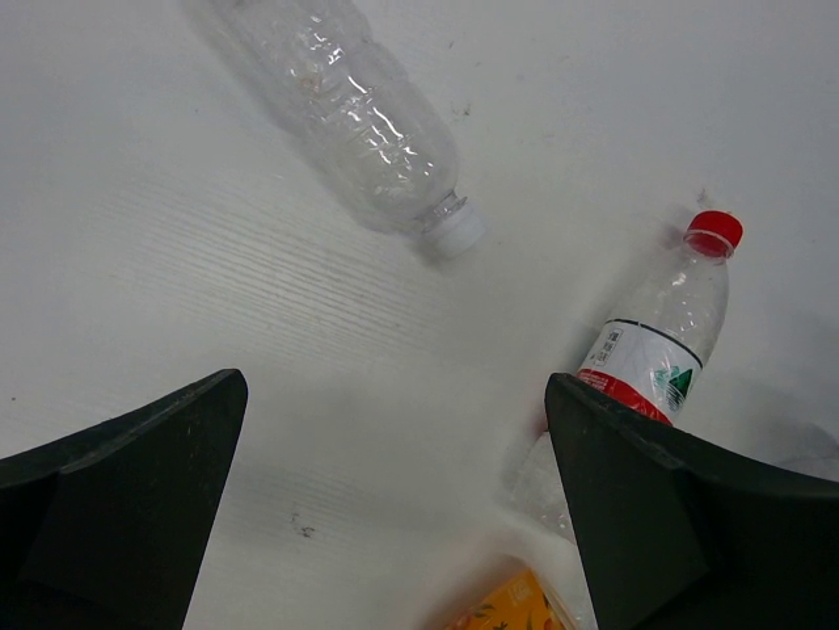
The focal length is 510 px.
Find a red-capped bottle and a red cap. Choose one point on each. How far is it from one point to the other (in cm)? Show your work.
Red-capped bottle: at (650, 351), depth ≈ 29.0 cm
Red cap: at (721, 223), depth ≈ 32.6 cm
Offset in the image plane ≈ 10.2 cm
Depth offset = 32.6 − 29.0 = 3.6 cm
Distance = √(offset in the image plane² + depth offset²) = √(10.2² + 3.6²) = 10.8 cm
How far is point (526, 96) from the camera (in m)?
0.34
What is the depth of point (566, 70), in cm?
34.6
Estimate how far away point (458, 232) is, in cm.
28.2
